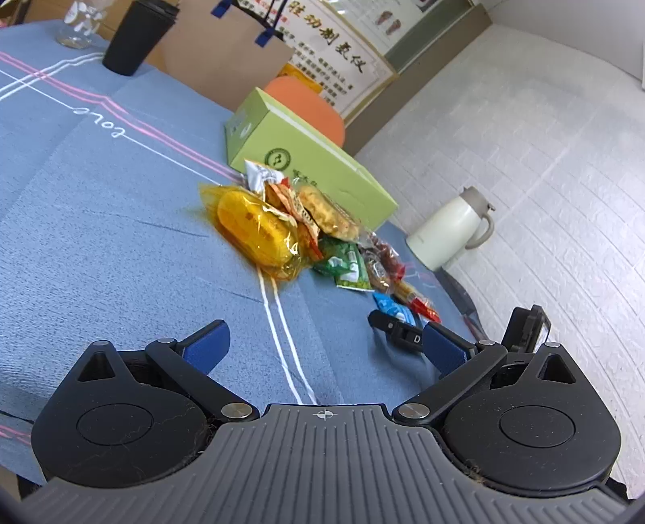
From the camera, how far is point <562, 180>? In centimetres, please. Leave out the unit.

67.2

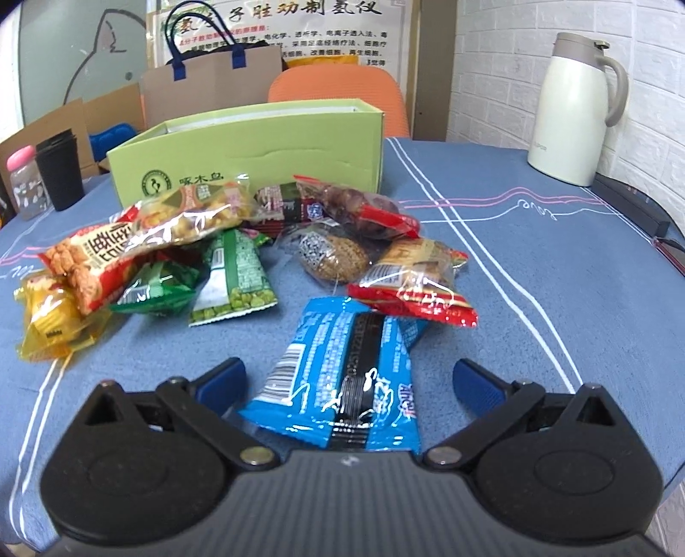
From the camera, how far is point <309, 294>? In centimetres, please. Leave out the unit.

20.5

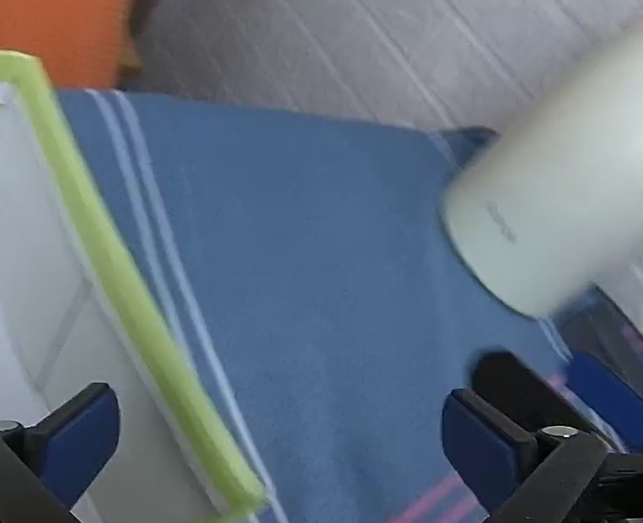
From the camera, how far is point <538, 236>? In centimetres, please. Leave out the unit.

40.8

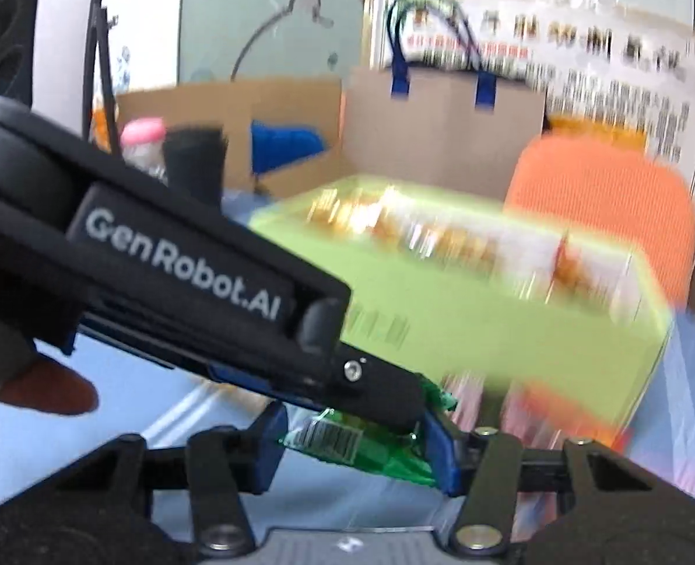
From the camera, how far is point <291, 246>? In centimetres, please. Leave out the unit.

29.2

